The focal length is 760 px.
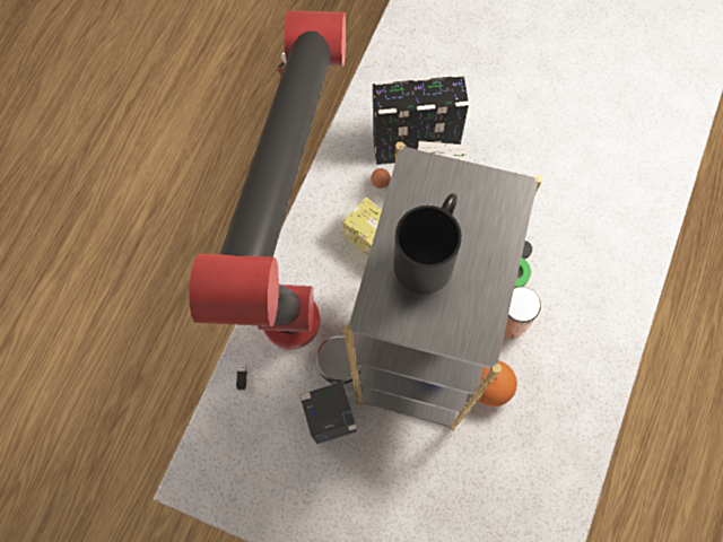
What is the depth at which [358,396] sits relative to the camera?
128.9cm

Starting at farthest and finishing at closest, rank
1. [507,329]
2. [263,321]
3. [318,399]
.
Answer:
[507,329] > [318,399] > [263,321]

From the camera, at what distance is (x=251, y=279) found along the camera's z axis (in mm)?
861

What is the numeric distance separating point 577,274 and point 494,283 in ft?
2.070

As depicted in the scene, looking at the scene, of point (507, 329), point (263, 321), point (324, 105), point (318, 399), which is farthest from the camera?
point (324, 105)

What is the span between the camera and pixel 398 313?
866 millimetres

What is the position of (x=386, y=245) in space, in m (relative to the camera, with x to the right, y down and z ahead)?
(0.030, -0.030, 0.892)

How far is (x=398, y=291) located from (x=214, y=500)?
668 millimetres

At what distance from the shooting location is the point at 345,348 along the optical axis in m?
1.380

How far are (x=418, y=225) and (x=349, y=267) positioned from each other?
626 mm

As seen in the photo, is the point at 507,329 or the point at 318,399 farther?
the point at 507,329

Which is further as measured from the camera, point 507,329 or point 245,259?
point 507,329

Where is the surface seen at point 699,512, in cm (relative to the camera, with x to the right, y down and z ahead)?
(87.4, 62.3, 197.1)

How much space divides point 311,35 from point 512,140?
1.792 ft

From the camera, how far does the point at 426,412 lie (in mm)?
1363

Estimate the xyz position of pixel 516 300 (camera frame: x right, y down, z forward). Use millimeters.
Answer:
(267, 51, 1310)

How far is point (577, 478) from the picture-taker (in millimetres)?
1333

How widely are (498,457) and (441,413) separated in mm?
126

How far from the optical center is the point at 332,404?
4.121 feet

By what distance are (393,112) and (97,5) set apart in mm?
1606

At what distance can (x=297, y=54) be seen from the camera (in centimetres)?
113.5

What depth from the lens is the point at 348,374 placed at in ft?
4.478

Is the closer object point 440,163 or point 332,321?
point 440,163
